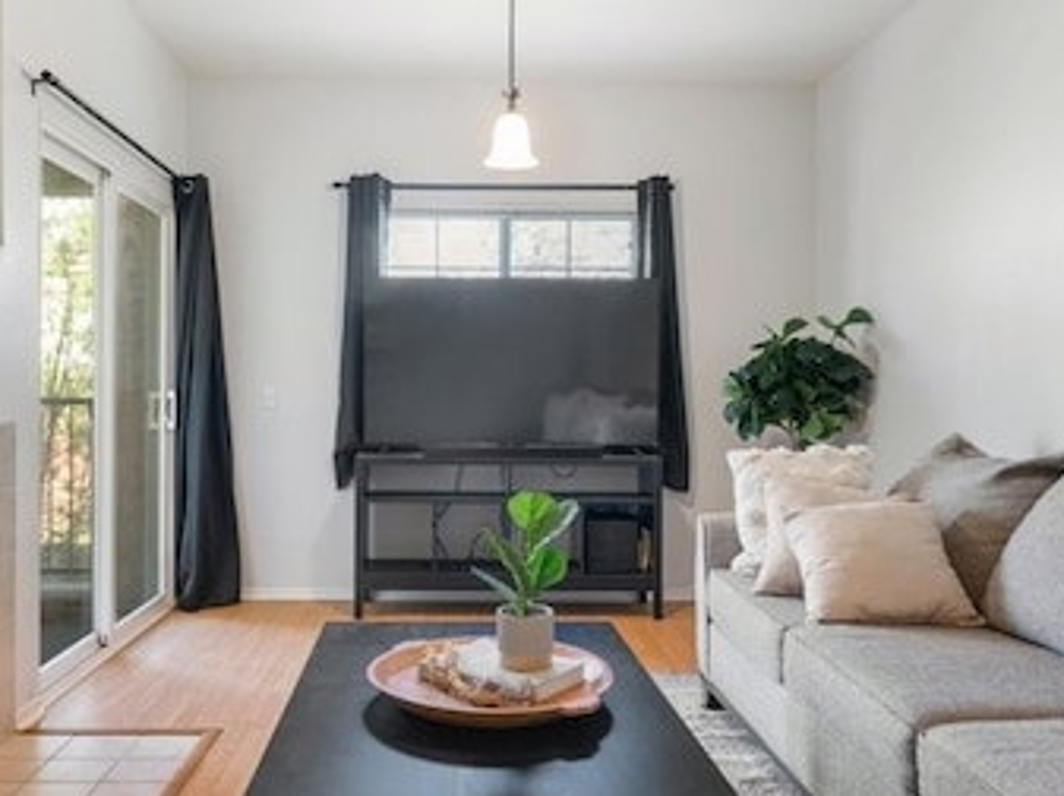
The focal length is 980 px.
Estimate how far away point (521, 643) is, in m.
2.018
